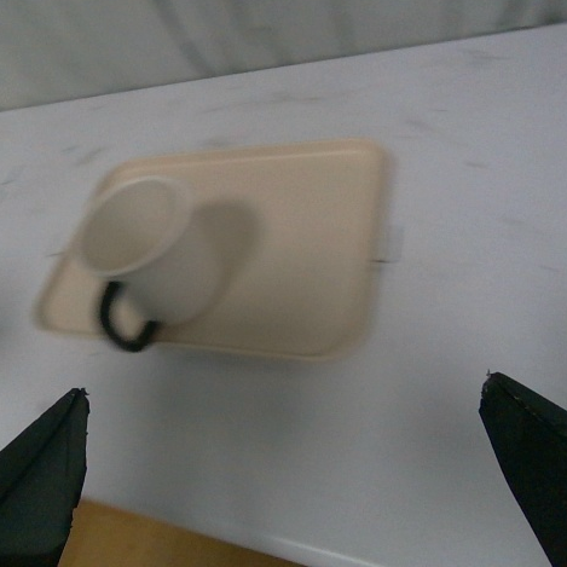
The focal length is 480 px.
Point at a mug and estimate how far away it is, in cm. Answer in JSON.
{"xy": [167, 255], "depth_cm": 32.9}
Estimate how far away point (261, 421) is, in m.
0.332
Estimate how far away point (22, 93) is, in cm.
68.4
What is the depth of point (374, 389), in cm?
31.8
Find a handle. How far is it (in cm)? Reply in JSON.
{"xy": [143, 340], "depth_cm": 38.1}
